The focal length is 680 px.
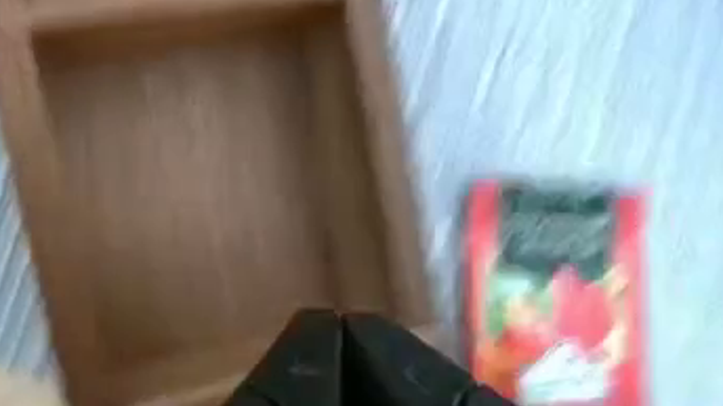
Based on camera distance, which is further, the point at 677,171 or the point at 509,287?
the point at 677,171

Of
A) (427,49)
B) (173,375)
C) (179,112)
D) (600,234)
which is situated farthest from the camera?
(600,234)

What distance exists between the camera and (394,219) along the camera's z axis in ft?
0.560

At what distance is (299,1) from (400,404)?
114 millimetres

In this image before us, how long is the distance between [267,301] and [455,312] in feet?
0.195

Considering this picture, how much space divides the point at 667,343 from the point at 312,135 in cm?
14.2

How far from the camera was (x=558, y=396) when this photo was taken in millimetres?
211

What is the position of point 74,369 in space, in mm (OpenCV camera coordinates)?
(-56, 32, 127)

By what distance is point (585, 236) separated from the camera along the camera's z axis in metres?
0.221

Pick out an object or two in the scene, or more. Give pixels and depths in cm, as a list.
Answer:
- brown wooden tray (186, 102): 16.7 cm

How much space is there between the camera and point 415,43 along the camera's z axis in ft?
0.656

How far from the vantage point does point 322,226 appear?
18.0 cm

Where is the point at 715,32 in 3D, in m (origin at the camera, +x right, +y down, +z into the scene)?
(0.119, -0.058, 0.248)

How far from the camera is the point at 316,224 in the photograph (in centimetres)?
18.0

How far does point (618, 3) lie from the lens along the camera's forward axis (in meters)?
0.231

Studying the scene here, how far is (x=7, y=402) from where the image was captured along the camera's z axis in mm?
154

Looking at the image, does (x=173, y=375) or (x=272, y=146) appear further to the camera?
(x=272, y=146)
